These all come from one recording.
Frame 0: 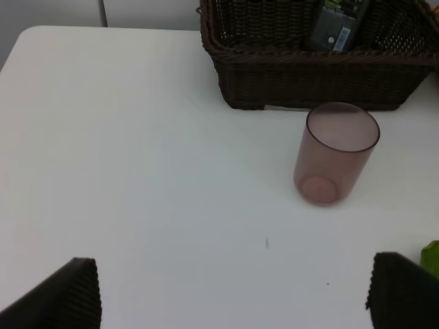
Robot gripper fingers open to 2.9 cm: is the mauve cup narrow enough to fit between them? No.
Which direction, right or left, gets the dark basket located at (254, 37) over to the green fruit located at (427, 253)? right
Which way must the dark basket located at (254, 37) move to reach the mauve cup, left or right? right
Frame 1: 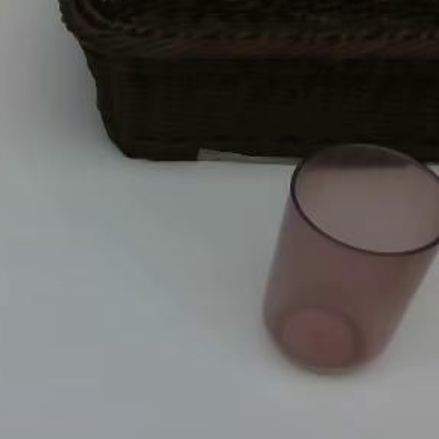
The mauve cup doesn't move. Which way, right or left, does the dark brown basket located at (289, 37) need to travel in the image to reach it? right
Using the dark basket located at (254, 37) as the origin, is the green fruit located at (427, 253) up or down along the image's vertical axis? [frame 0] down
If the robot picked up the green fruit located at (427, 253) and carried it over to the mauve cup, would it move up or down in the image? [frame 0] up
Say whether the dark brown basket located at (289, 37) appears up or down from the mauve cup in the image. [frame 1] up
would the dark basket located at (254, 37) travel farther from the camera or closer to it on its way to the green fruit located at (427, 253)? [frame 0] closer
